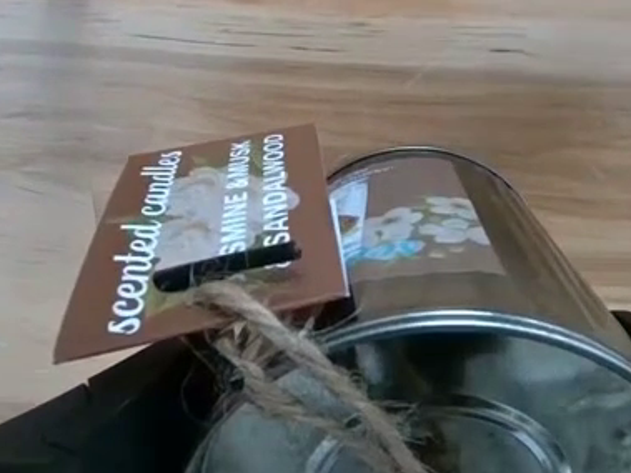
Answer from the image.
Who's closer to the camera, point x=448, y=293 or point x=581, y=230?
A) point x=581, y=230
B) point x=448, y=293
B
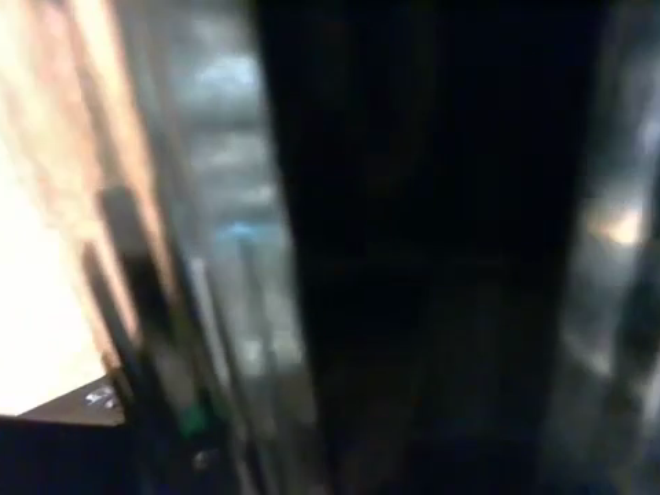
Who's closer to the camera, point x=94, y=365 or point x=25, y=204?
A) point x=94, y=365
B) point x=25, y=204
B
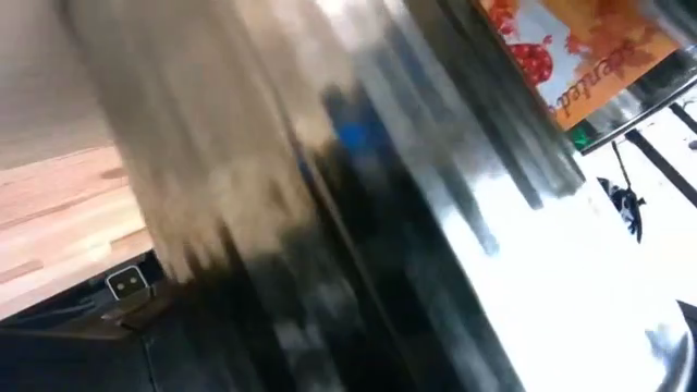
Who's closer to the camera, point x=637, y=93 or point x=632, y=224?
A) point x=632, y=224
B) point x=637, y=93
B
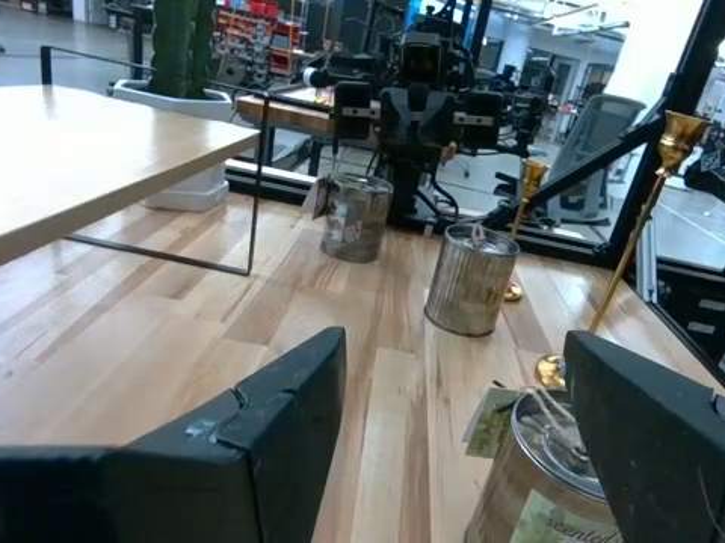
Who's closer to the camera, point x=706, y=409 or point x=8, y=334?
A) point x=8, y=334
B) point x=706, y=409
B
